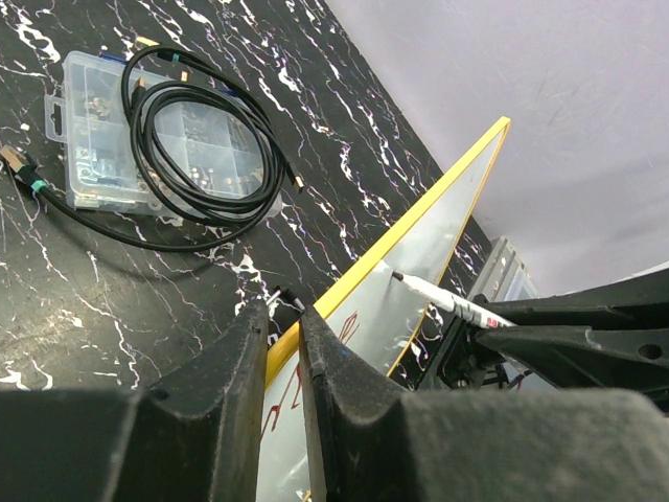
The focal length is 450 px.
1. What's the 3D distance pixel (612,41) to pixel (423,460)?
about 31.7 inches
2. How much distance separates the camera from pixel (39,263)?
about 12.6 inches
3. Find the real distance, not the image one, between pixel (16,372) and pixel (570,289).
about 33.9 inches
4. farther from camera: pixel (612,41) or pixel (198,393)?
pixel (612,41)
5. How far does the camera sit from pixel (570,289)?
about 33.8 inches
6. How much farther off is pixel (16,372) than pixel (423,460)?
about 9.9 inches
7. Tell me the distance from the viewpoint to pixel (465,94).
about 31.3 inches
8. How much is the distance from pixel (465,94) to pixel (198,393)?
about 32.1 inches
